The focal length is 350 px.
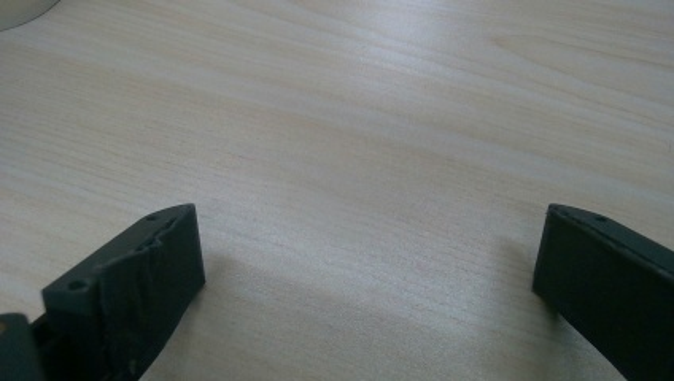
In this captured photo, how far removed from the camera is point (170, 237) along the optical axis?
68 millimetres

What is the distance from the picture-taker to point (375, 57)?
14.2 cm

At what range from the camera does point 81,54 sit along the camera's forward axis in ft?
0.462

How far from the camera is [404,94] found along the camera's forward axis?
13.4cm

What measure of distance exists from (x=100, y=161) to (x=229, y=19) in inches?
3.14

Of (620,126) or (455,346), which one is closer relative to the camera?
(455,346)

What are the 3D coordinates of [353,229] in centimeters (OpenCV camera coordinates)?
(0.5, 1.2, 11.0)

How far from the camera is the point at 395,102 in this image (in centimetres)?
13.2

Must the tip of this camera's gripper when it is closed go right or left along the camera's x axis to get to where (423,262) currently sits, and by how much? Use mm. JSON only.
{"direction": "right", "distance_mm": 18}

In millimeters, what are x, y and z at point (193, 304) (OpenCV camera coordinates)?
(-42, 33, 100)

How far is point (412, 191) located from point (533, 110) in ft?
0.196

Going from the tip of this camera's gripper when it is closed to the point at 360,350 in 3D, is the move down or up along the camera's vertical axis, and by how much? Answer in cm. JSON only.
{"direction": "down", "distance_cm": 3.8}

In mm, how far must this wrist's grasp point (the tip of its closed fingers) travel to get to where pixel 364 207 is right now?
1

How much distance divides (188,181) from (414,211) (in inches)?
2.99

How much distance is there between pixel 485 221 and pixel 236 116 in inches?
3.74

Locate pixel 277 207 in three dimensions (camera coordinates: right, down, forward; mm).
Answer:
(-19, 6, 113)

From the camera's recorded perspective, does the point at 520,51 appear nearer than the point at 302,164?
No

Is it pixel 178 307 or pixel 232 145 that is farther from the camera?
pixel 232 145

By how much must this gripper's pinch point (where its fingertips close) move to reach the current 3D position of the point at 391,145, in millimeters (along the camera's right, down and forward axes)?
(11, -23, 11)

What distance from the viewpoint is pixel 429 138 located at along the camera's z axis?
125 millimetres

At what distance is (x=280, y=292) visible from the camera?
0.102m

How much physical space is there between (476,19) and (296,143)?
3.93 inches

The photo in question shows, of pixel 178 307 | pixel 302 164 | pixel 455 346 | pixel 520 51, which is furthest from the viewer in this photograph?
pixel 520 51

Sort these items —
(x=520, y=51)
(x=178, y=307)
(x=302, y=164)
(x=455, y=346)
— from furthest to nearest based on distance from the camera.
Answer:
(x=520, y=51) → (x=302, y=164) → (x=455, y=346) → (x=178, y=307)

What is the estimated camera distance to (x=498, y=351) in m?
0.096

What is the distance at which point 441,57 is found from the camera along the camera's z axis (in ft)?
0.465

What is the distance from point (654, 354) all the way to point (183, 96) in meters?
0.150
